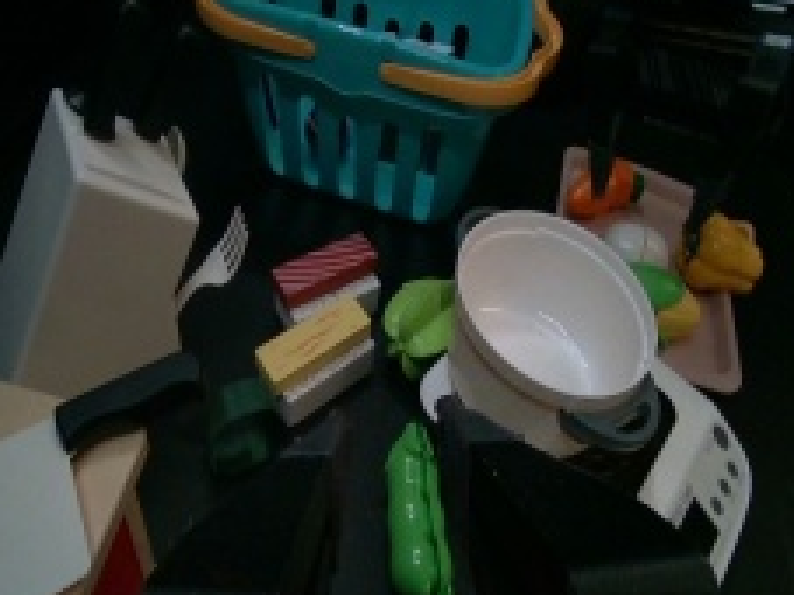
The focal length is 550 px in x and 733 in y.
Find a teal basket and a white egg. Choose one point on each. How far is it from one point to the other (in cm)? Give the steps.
Teal basket: at (379, 64), depth ≈ 36.8 cm
White egg: at (631, 243), depth ≈ 45.6 cm
Difference in the image plane ≈ 22.6 cm
Depth difference = 45.6 − 36.8 = 8.8 cm
Straight-line distance = √(difference in the image plane² + depth difference²) = √(22.6² + 8.8²) = 24.3 cm
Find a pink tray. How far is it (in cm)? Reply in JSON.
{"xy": [711, 355], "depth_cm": 44.0}
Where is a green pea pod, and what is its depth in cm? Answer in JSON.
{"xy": [421, 565], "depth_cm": 27.8}
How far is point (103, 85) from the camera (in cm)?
25.8
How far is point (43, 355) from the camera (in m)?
0.276
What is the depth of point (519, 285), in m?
0.359
